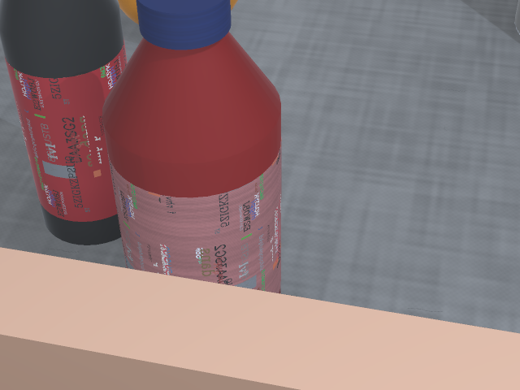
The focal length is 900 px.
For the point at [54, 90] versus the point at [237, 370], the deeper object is the point at [54, 90].
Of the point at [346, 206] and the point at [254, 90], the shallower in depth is the point at [254, 90].
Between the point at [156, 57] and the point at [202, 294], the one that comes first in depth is the point at [202, 294].
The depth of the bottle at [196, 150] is 293 millimetres.
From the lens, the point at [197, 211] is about 308 millimetres away.
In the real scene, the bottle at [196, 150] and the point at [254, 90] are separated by 30 millimetres, point to point.
